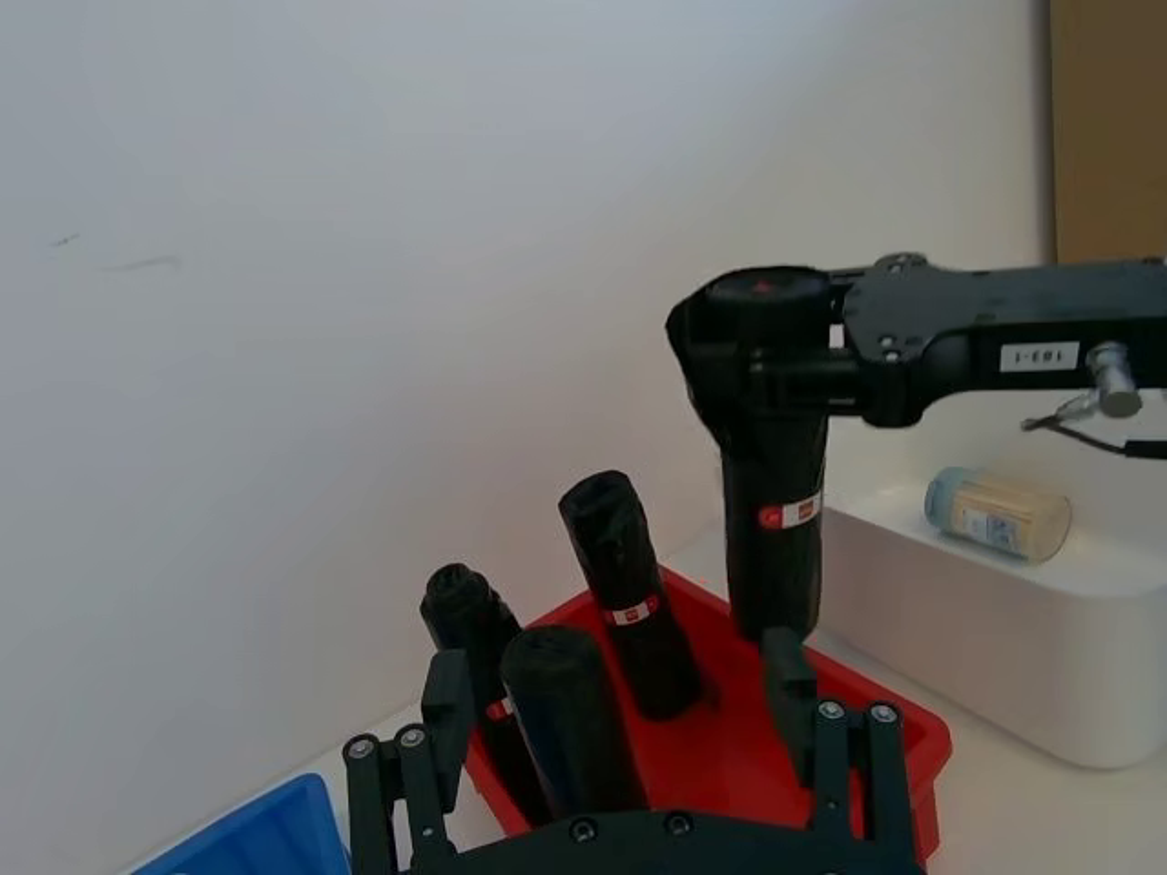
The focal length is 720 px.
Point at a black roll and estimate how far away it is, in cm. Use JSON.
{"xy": [602, 511], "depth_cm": 39.2}
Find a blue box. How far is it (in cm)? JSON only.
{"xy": [281, 833], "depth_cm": 38.4}
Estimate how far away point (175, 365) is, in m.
0.43
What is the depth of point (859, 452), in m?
0.60
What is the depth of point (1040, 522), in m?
0.47
